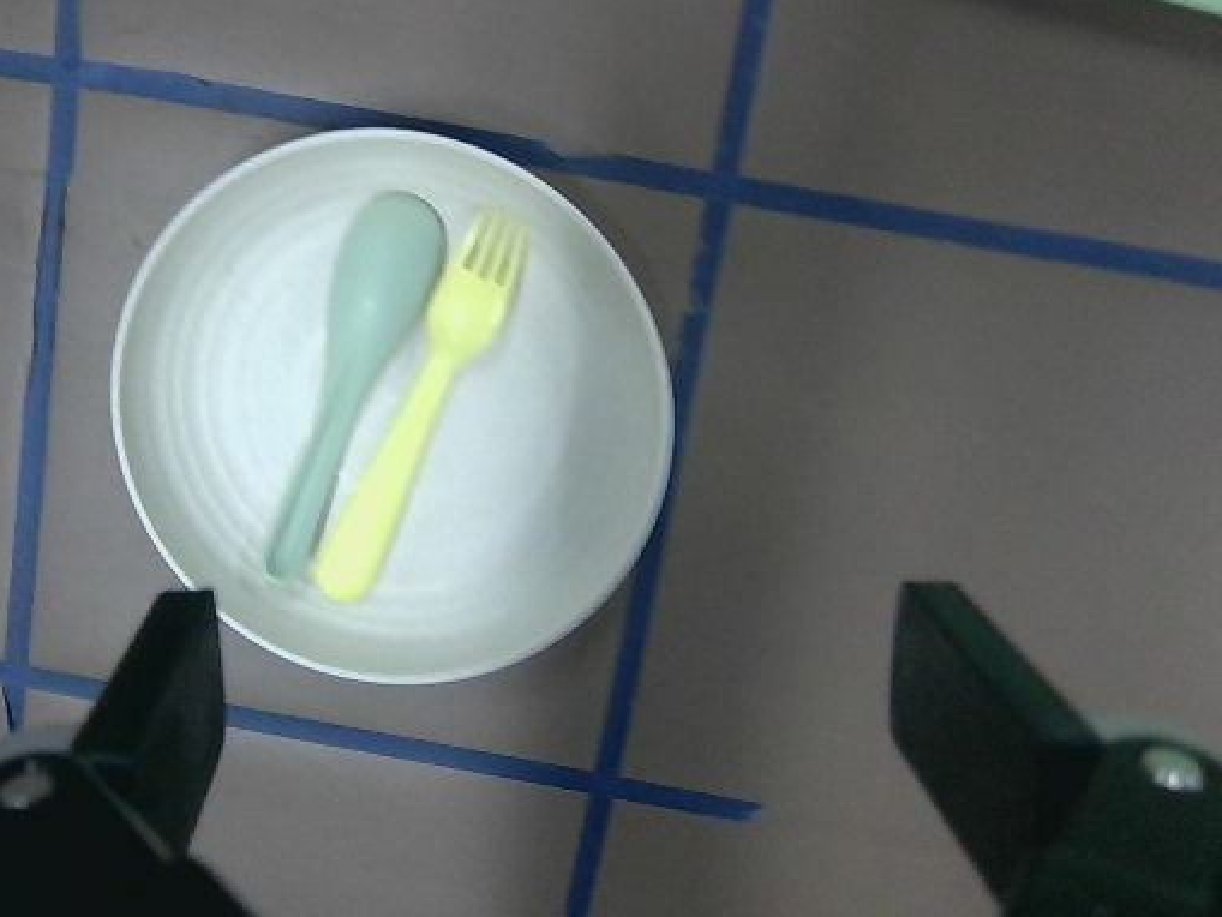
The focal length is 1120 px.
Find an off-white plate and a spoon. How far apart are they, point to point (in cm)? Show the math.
Off-white plate: at (541, 483), depth ≈ 42.6 cm
Spoon: at (392, 250), depth ≈ 39.3 cm
Gap in the image plane ≈ 10.1 cm
Depth gap = 42.6 - 39.3 = 3.3 cm
Total distance = sqrt(gap in the image plane^2 + depth gap^2) = sqrt(10.1^2 + 3.3^2) = 10.6 cm
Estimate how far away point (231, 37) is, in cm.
39.6
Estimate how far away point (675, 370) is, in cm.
41.4
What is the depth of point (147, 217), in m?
0.41
